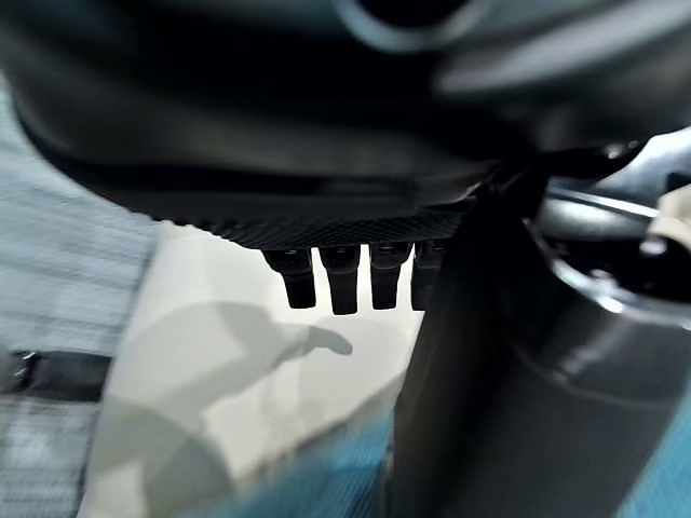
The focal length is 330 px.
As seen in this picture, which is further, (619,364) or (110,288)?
(110,288)

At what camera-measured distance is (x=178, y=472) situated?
21.7 centimetres

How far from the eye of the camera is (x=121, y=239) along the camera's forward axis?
626 millimetres

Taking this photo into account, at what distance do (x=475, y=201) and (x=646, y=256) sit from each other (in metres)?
0.029

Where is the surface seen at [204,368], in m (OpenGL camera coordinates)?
(-0.110, -0.068, -0.231)

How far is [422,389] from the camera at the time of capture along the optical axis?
3.15 inches

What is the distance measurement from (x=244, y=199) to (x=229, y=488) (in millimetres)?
238

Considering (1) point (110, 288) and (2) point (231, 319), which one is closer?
(2) point (231, 319)

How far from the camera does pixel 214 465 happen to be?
223 millimetres

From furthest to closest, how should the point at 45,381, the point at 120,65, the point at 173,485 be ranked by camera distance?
the point at 45,381 > the point at 173,485 > the point at 120,65

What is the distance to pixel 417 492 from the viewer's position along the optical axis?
0.083 meters

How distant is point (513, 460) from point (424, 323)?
3.3 centimetres

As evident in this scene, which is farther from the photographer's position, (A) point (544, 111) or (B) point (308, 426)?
(B) point (308, 426)

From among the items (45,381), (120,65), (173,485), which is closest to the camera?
(120,65)

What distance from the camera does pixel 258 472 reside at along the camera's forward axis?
233mm

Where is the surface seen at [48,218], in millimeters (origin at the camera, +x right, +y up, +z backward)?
(-550, 93, -572)

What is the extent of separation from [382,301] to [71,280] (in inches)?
25.98

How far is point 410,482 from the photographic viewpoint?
85 mm

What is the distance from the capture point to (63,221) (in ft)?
1.914

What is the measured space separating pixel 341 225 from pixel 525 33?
49 mm

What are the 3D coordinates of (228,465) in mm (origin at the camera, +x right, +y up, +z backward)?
(-91, -133, -226)

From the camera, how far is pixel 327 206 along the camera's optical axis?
6.6cm

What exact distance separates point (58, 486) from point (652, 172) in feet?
2.518
